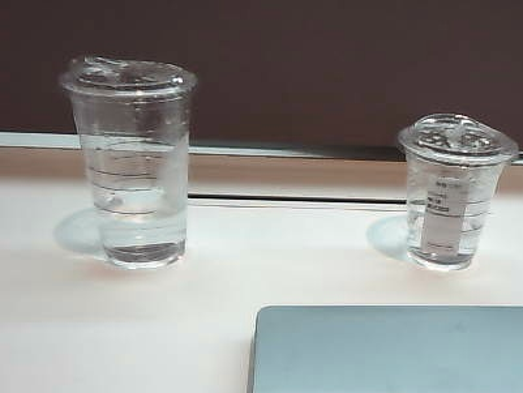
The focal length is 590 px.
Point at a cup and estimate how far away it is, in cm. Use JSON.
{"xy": [131, 105], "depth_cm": 40.4}
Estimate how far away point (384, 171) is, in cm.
71.3
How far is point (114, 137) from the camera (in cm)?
41.6
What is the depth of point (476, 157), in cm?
45.1
